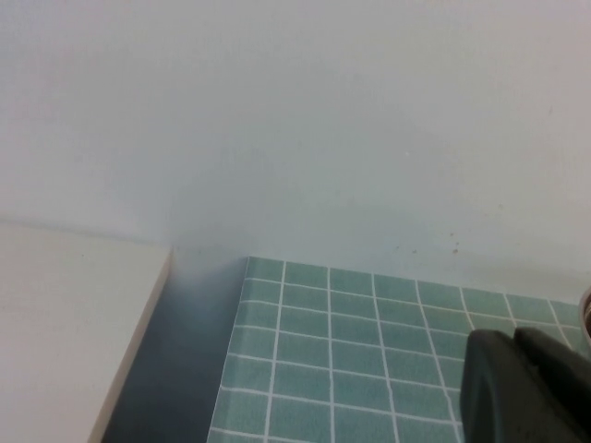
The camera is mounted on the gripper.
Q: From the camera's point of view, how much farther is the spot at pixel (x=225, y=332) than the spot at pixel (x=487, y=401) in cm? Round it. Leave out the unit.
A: 58
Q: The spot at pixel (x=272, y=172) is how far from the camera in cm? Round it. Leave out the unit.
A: 59
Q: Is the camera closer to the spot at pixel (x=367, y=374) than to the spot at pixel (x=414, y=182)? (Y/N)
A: Y.
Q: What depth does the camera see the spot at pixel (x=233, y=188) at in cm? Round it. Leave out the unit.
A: 61
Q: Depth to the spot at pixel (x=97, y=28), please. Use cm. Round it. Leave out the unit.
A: 54
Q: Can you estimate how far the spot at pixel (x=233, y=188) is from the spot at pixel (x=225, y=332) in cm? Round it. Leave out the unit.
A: 18
